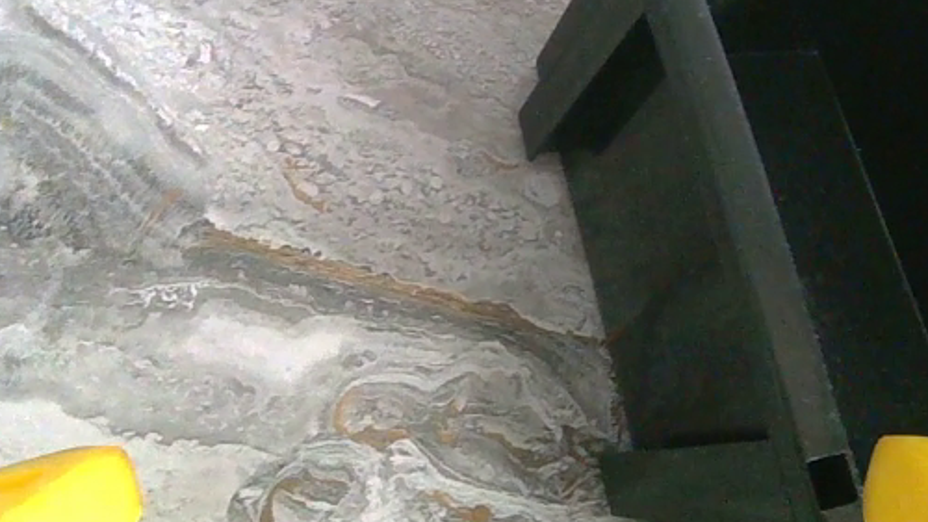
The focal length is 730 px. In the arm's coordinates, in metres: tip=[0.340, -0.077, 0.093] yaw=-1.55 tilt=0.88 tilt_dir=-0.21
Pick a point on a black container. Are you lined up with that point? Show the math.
Black container: pixel (800, 101)
Spot straight below the gripper: (401, 497)
Gap right in the picture ≈ 0.118 m
Gap up in the picture ≈ 0.117 m
Picture right, in the arm's axes = (cos(yaw), sin(yaw)) = (cos(-1.55), sin(-1.55)) = (0.021, -1.000)
Picture up, in the arm's axes = (-sin(yaw), cos(yaw)) = (1.000, 0.021)
Move = gap right × picture right + gap up × picture up = 0.118 × (0.021, -1.000) + 0.117 × (1.000, 0.021) = (0.119, -0.116) m
Goal = tip + move = (0.340, -0.077) + (0.119, -0.116) = (0.459, -0.193) m
Distance to move = √(0.119² + (-0.116)²) = 0.166 m
Lined up (within 0.02 m)? 0.166 ≥ 0.02, so no
